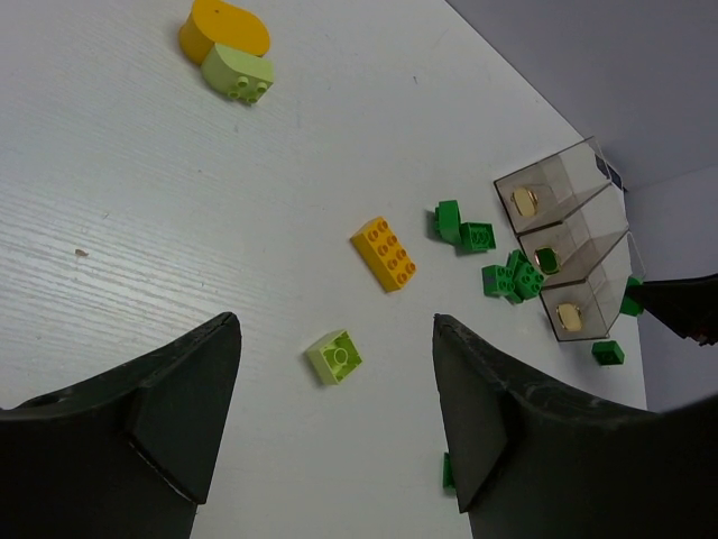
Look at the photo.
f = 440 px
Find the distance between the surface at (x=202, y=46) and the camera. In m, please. about 0.326 m
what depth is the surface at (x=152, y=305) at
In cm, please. about 28.7 cm
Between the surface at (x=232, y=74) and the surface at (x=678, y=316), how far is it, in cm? about 53.0 cm
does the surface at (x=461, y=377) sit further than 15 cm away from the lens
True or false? false
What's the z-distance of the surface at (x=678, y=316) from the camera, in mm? about 496 mm
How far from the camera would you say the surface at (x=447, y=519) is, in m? about 0.409 m
